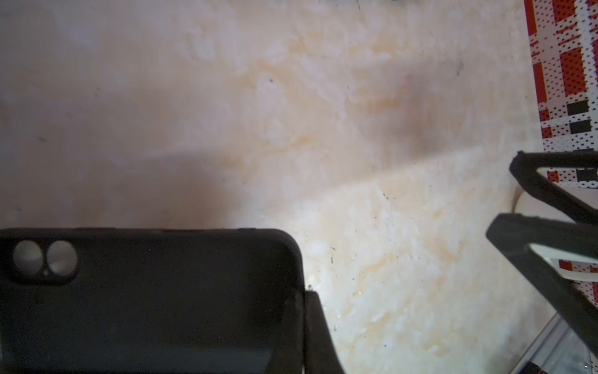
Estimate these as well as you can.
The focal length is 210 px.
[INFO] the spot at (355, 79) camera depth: 7.7 inches
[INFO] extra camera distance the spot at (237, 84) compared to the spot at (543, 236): 2.4 inches
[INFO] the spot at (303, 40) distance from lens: 6.9 inches
